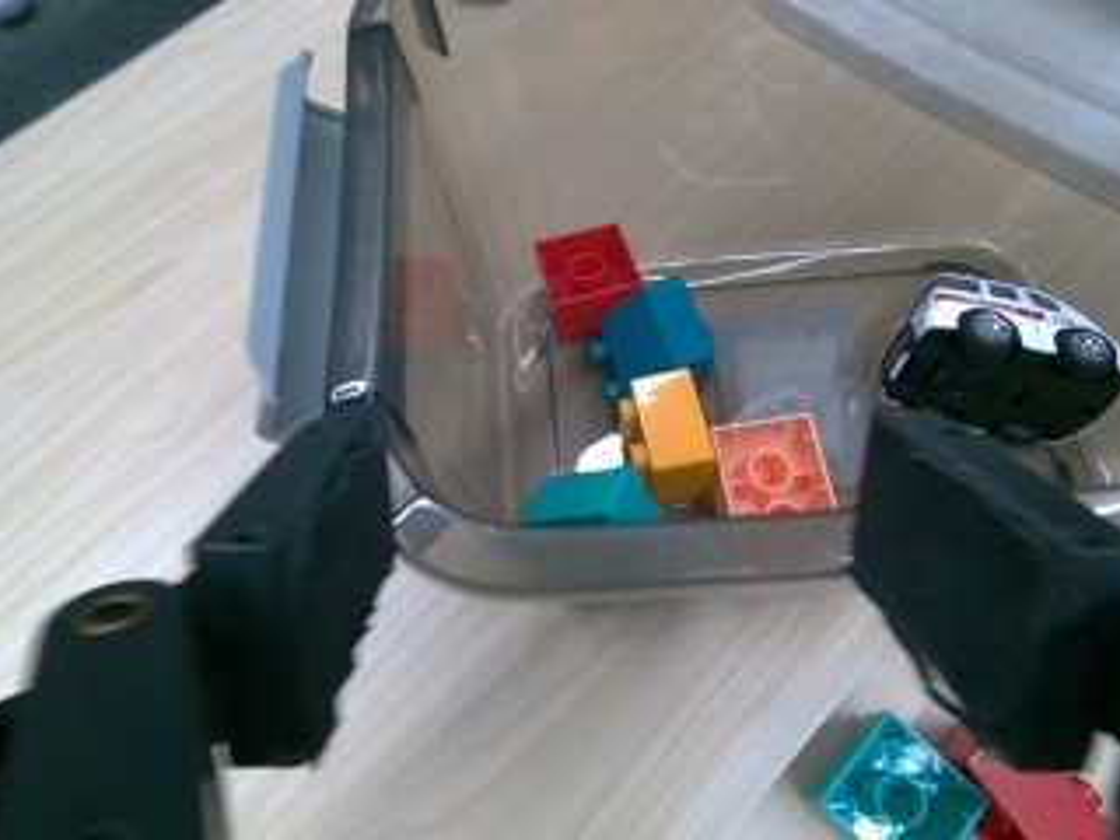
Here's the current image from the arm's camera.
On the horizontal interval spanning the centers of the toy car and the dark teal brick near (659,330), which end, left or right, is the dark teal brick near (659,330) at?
left
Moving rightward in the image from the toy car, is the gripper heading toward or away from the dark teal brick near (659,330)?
away from
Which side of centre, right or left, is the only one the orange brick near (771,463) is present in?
right
